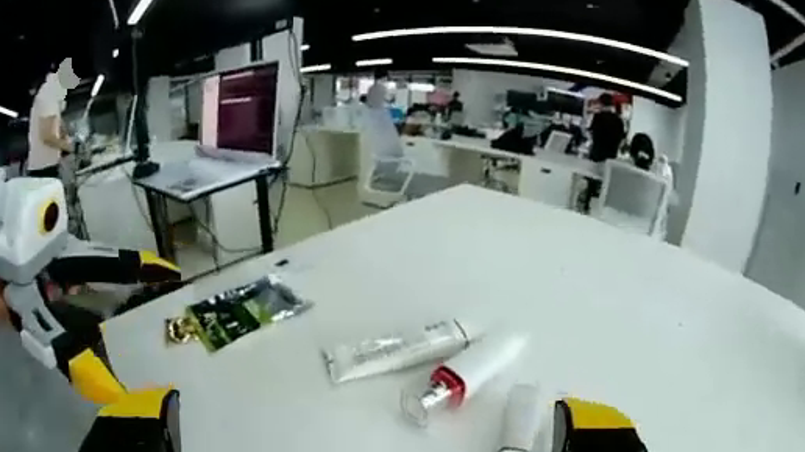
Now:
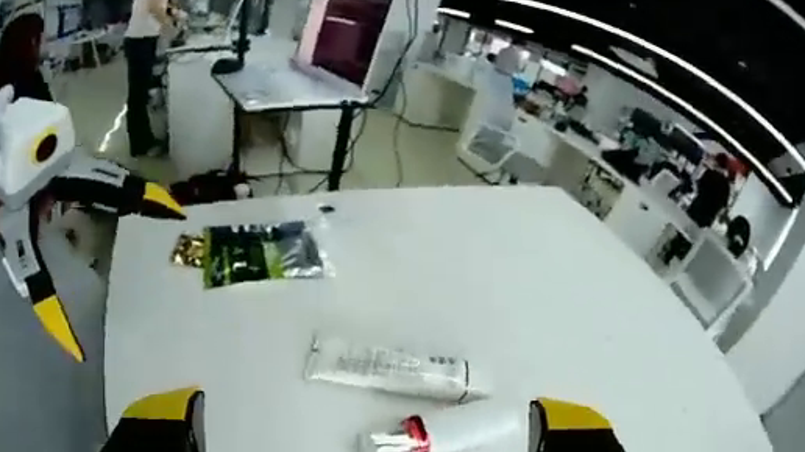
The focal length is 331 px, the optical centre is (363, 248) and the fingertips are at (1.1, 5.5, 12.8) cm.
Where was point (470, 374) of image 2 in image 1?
[463, 328]
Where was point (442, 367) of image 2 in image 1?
[438, 331]
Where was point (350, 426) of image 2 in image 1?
[389, 401]
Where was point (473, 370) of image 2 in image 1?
[463, 324]
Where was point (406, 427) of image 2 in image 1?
[438, 378]
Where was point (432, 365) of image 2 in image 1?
[430, 333]
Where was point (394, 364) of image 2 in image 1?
[401, 344]
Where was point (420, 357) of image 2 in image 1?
[418, 332]
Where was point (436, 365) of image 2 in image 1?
[432, 332]
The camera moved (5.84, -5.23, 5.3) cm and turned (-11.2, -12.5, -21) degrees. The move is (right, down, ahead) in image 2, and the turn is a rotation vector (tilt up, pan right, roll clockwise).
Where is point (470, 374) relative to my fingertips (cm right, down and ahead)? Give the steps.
Match in image 1: (463, 328)
Lens distortion: too large to triangulate
Depth by eye ≈ 29.7 cm
Right of the camera ≈ 10.6 cm
Down from the camera ≈ 12.4 cm
From the fingertips = (right, down, depth) - fingertips = (10.6, 12.4, 29.7) - (1.1, 5.5, 12.8) = (9.5, 6.9, 16.9) cm
Between the fingers? no
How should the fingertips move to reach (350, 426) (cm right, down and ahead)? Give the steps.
Match in image 1: (389, 401)
Lens distortion: too large to triangulate
Depth by eye ≈ 26.0 cm
Right of the camera ≈ -1.1 cm
Down from the camera ≈ 15.6 cm
From the fingertips = (right, down, depth) - fingertips = (-1.1, 15.6, 26.0) - (1.1, 5.5, 12.8) = (-2.2, 10.1, 13.2) cm
Between the fingers? no
